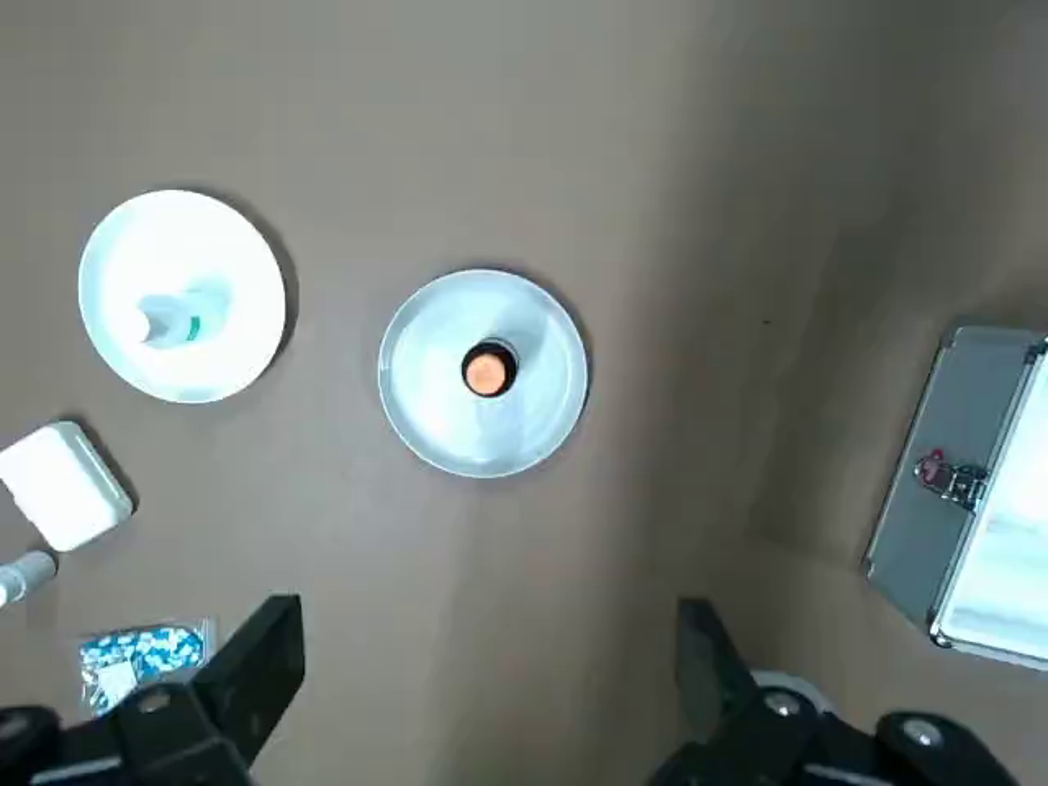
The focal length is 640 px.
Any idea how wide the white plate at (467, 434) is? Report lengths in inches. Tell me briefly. Side to side, the width of the white plate at (467, 434) is about 7.3 in.
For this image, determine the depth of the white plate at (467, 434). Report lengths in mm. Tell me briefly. The depth of the white plate at (467, 434) is 584 mm.
